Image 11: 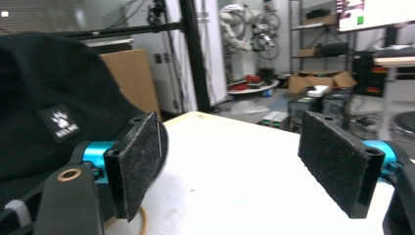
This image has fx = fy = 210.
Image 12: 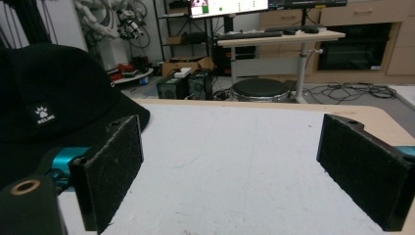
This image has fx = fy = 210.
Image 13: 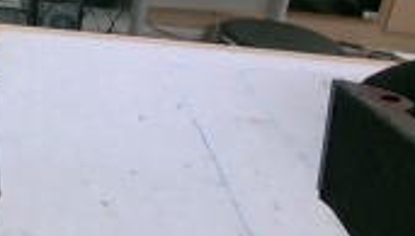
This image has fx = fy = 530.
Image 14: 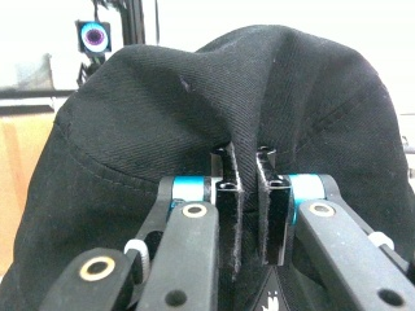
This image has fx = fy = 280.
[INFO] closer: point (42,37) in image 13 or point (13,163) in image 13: point (13,163) in image 13
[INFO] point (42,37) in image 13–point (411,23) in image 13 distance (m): 3.00
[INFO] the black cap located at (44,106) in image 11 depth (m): 0.21
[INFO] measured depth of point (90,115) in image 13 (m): 0.30
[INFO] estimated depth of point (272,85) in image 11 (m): 3.07
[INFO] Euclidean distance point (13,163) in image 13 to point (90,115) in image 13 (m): 0.07
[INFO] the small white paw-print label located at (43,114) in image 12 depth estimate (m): 0.29
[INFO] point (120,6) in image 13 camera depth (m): 2.85
